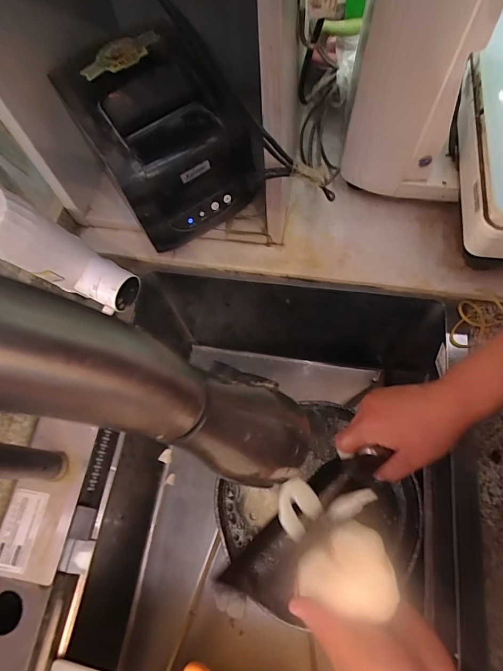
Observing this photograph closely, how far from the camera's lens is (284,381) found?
678 mm

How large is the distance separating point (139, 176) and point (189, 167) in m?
0.05

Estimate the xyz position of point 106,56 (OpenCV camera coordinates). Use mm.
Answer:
(-140, -268, 369)

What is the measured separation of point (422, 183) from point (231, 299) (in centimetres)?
27.4

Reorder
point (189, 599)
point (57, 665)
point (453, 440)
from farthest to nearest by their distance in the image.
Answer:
point (189, 599)
point (57, 665)
point (453, 440)

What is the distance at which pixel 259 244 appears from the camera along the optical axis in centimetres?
47.9

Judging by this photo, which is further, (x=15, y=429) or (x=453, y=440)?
(x=15, y=429)

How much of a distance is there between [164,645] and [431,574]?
0.37m

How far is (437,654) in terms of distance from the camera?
0.28m

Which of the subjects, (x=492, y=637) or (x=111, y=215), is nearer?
(x=492, y=637)

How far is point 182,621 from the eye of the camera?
540 mm

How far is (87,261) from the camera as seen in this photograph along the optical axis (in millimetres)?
381

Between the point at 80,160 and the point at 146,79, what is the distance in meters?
0.13

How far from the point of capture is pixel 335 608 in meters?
0.29

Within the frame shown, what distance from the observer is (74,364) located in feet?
0.27

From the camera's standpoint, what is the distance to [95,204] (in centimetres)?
49.2

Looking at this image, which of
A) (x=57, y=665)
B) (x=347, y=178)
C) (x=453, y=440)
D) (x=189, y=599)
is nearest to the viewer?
(x=453, y=440)

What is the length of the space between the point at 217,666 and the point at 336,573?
374 mm

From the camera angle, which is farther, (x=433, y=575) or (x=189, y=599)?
(x=189, y=599)

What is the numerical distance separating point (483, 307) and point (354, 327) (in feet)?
0.53

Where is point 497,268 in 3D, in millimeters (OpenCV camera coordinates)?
(276, -75, 431)

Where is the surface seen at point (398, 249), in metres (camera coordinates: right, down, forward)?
(0.179, -0.104, 0.466)

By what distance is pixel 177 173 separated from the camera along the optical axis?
365mm
